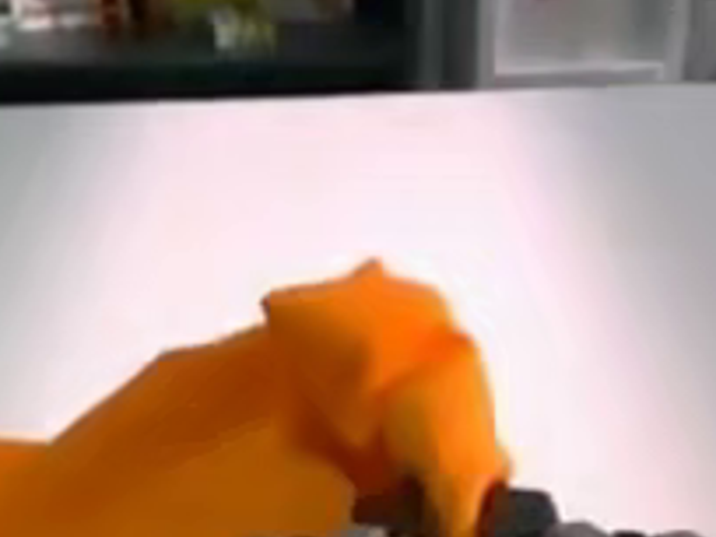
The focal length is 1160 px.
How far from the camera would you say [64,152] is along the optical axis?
56.0 centimetres

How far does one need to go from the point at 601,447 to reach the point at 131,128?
12.54 inches

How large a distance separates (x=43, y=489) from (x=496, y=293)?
8.12 inches

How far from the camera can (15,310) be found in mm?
438

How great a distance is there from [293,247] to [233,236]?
0.087 feet

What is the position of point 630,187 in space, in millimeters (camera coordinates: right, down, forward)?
(122, -37, 514)

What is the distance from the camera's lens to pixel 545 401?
0.383m

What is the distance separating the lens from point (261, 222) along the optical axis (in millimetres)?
495

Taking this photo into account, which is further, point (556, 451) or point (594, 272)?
point (594, 272)

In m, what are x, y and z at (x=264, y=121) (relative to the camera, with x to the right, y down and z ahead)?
(-0.047, -0.076, 0.590)

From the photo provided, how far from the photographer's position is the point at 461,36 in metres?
1.673

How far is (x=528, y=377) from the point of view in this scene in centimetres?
39.5

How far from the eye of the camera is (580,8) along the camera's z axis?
1.582 meters

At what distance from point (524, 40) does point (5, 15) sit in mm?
777

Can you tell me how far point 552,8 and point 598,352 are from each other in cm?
124.6

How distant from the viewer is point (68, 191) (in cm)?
52.2

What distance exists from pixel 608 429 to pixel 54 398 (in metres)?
0.184

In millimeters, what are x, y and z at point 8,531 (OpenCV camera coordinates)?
(-86, 65, 290)

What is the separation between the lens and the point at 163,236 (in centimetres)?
48.5

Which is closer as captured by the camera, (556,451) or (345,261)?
(556,451)
